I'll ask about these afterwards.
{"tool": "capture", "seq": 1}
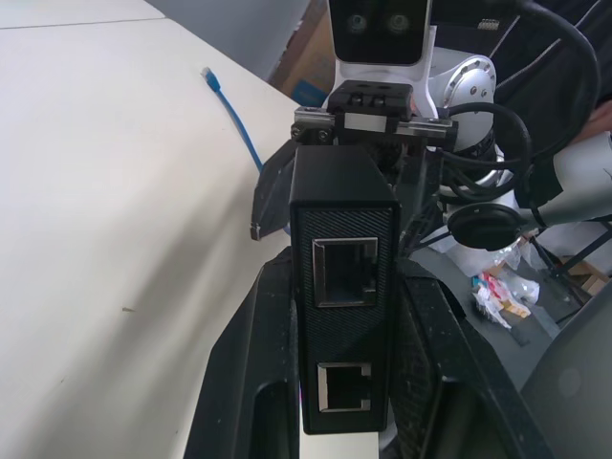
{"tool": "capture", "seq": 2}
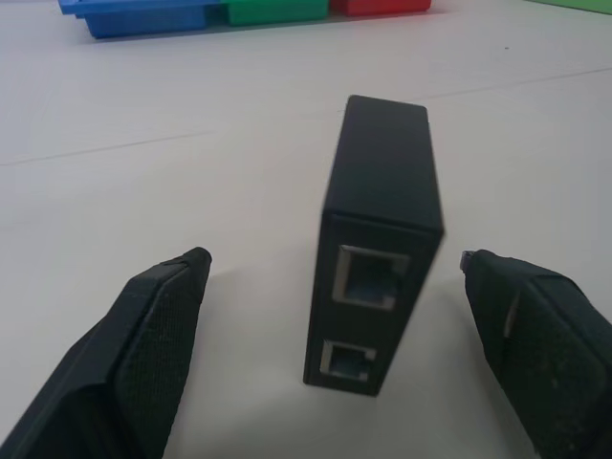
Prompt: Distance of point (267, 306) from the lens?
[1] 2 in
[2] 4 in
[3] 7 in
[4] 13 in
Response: 2

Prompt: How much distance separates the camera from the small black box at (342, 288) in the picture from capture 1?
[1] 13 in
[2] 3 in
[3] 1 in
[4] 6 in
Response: 2

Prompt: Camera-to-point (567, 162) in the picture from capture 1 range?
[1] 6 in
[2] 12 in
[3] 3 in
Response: 2

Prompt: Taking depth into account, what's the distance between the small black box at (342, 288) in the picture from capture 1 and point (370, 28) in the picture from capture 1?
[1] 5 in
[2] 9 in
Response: 1

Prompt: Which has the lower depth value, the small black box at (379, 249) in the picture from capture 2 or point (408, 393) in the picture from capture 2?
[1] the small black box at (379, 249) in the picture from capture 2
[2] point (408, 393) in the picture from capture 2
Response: 1

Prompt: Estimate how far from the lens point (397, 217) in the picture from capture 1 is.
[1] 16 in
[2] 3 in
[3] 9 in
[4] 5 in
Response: 2

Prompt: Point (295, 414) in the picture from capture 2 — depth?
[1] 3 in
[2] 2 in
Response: 1

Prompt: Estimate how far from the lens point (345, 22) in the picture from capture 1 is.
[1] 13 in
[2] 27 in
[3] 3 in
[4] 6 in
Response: 4

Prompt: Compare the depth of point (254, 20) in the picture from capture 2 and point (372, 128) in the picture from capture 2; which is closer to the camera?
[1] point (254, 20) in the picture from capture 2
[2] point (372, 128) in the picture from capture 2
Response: 2

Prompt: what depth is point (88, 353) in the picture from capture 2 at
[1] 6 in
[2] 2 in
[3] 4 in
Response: 2

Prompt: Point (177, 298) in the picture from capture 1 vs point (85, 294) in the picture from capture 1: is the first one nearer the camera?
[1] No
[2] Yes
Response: 1

